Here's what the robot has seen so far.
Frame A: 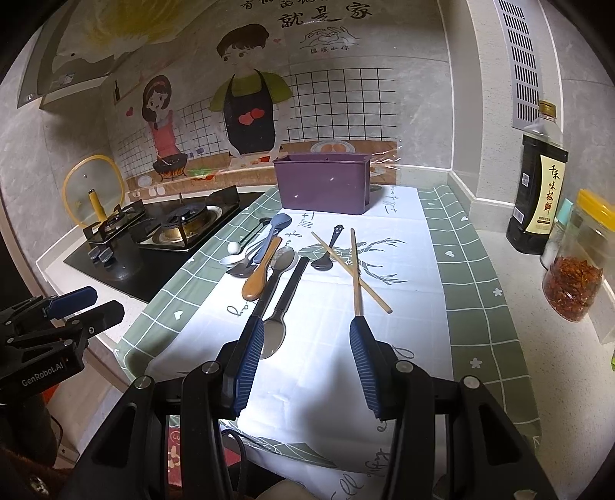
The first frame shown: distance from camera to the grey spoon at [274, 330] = 243mm
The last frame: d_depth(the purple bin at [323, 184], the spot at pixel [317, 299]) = 155mm
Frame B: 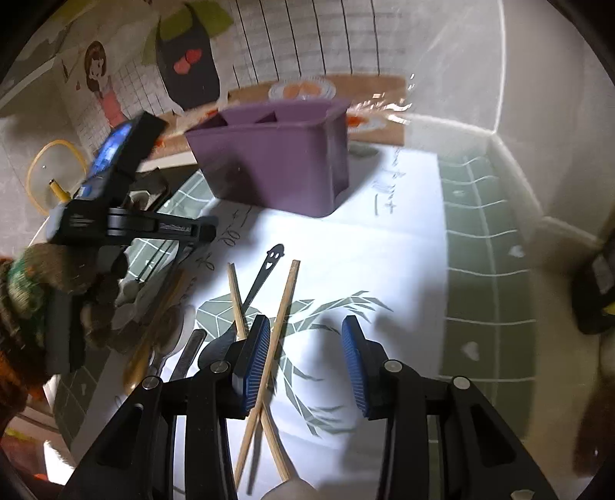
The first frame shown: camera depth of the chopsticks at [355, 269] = 309mm
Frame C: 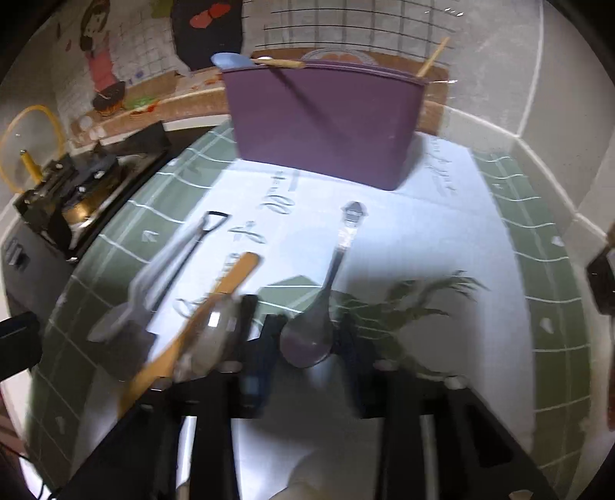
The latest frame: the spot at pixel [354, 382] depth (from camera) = 74mm
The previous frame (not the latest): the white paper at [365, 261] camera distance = 204mm
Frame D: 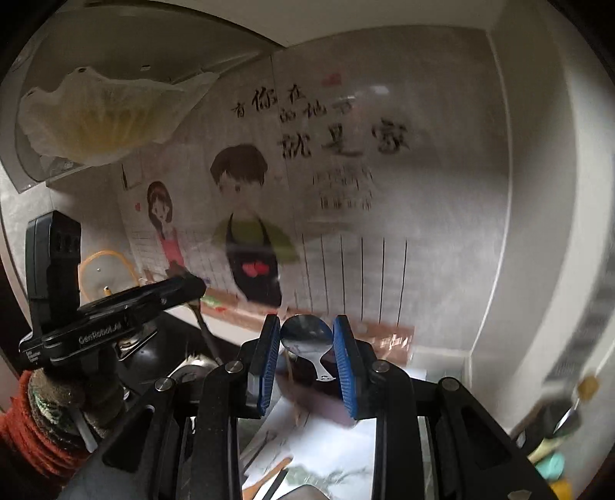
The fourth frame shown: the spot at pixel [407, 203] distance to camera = 355mm
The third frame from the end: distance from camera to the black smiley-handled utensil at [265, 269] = 217mm
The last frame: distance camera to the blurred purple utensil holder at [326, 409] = 374mm
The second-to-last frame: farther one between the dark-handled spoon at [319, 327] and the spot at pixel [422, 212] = the spot at pixel [422, 212]
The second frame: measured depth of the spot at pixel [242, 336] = 175mm
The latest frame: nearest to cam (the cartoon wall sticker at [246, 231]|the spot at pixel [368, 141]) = the spot at pixel [368, 141]
